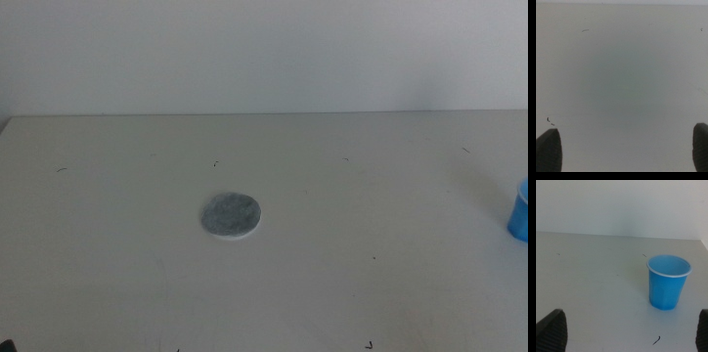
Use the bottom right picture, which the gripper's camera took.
the cup at pixel (669, 282) L/R of the jaws: Right
forward distance from the jaw tips along the gripper's axis to the cup at pixel (669, 282): 19.7 centimetres
